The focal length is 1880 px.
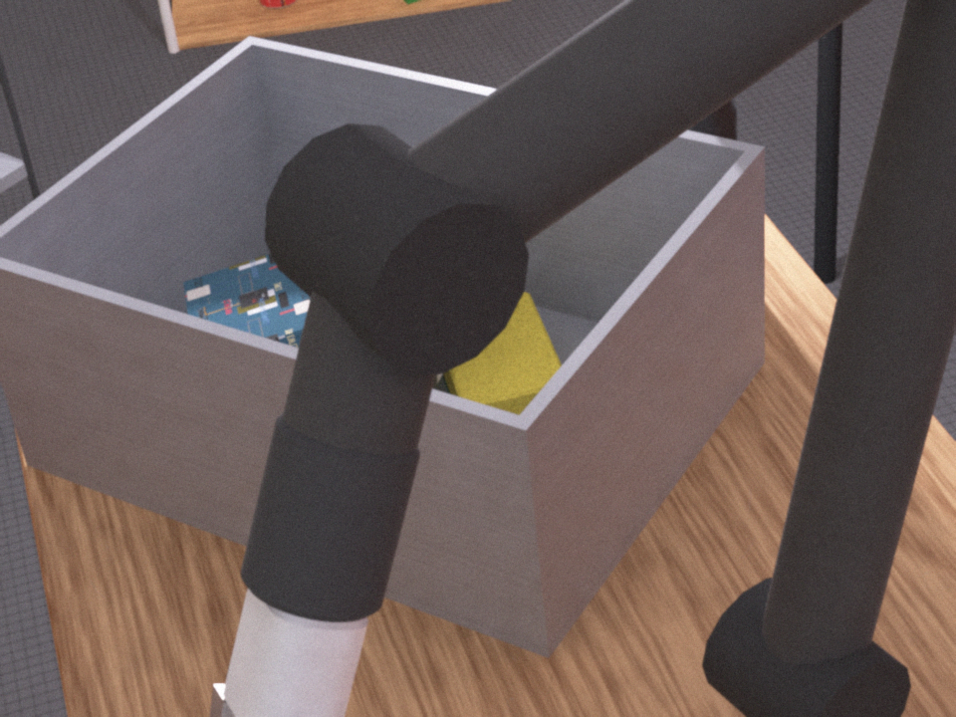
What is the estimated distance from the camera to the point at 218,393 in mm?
1092

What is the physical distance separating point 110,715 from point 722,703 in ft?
1.136

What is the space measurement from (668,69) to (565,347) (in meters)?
0.647

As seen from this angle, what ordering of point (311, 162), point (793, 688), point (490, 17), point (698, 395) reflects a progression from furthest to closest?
point (490, 17)
point (698, 395)
point (793, 688)
point (311, 162)

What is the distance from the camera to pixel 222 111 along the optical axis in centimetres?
132.6

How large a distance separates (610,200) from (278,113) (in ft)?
0.892

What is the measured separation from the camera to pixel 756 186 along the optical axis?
3.835ft

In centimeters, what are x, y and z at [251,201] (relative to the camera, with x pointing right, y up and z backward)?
(-16.7, 11.6, -138.4)

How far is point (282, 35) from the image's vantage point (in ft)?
10.059

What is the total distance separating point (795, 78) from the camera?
2.803 metres

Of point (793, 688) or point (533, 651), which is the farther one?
point (533, 651)

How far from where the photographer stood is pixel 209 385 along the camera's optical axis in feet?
3.583

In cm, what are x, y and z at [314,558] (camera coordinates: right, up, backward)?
(-5.9, -7.2, -67.3)

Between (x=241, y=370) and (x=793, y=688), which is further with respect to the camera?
(x=241, y=370)

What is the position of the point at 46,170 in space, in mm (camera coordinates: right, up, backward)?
(-642, 279, -2792)

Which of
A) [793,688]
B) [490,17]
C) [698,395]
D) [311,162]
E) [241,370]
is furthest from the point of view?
[490,17]

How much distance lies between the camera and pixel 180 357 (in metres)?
1.091

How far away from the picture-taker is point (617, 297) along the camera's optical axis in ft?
4.235

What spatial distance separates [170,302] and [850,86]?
167.1 centimetres

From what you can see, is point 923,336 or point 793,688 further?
point 793,688

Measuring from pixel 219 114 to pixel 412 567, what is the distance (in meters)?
0.402

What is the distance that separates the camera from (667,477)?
1.163 meters

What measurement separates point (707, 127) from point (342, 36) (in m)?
1.874
